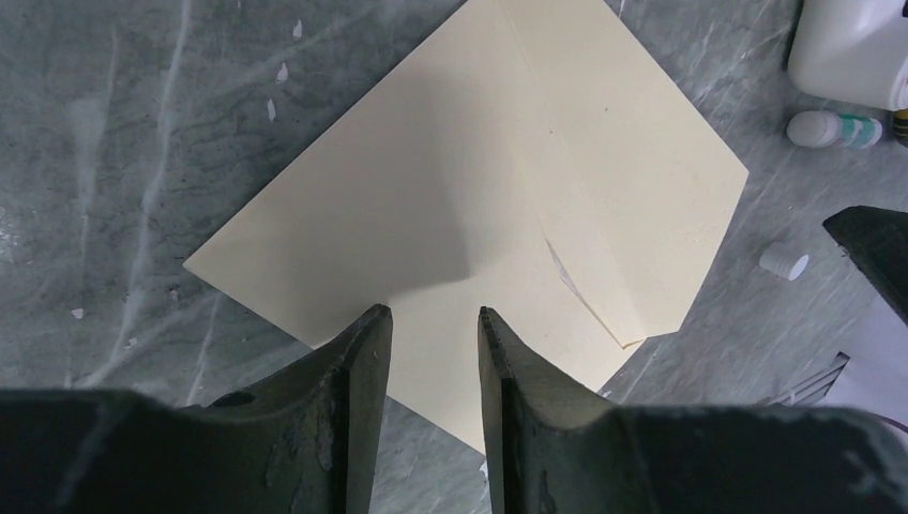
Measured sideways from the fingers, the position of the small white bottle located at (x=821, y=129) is 7.6 inches to the right.
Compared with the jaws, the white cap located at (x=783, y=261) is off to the right.
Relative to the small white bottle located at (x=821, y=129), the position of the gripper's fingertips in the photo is lower.
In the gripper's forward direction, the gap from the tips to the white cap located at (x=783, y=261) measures 4.4 inches.
